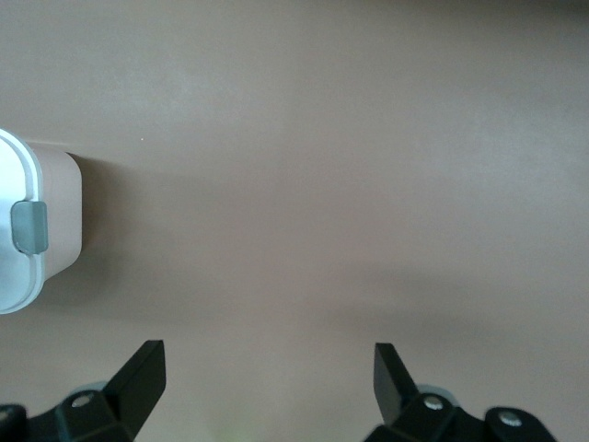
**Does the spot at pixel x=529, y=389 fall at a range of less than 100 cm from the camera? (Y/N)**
Y

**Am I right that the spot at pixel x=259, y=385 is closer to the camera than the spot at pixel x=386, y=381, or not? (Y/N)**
N

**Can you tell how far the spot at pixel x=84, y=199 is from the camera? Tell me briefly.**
Maybe 57.5 cm.

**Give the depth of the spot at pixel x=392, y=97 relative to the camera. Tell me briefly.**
Around 55.1 cm.

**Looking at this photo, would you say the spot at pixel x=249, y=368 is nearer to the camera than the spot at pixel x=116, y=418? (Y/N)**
N

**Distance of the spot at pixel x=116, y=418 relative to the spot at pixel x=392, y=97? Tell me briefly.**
Estimated: 54.7 cm.

